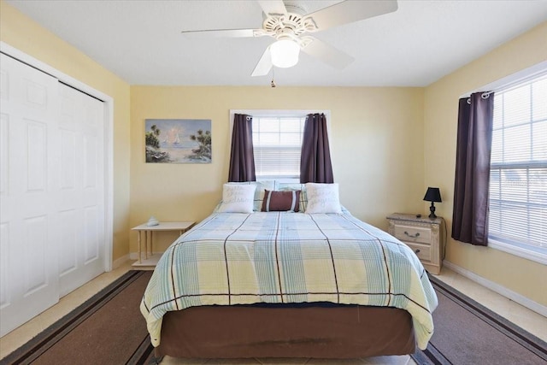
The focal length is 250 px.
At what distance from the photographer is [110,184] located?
3.05 meters

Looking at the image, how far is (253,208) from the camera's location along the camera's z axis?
2.98 m

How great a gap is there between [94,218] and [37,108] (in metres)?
1.29

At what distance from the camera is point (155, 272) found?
4.93 ft

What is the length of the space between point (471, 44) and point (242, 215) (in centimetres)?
283

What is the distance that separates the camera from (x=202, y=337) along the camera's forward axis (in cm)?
146

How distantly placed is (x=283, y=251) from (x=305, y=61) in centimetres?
218

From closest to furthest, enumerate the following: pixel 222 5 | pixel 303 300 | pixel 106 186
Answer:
pixel 303 300, pixel 222 5, pixel 106 186

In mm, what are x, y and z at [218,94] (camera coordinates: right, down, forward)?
(-783, -1251, 3504)

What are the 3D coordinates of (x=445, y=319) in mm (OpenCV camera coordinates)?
(1383, 1098, 1979)

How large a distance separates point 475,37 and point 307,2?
5.48 feet

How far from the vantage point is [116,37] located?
7.53ft

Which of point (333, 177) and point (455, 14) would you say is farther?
point (333, 177)

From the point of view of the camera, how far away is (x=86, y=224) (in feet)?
8.91

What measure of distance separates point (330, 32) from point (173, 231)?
303 cm

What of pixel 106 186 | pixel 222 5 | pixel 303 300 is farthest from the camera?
pixel 106 186

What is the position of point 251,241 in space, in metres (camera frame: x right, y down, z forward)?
(-0.14, 0.38, 1.58)

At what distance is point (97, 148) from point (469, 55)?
13.9 ft

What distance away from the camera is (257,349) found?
1.47m

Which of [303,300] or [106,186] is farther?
[106,186]

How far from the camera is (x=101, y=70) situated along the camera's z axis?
114 inches

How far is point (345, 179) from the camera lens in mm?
3568

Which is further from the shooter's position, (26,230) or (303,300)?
(26,230)
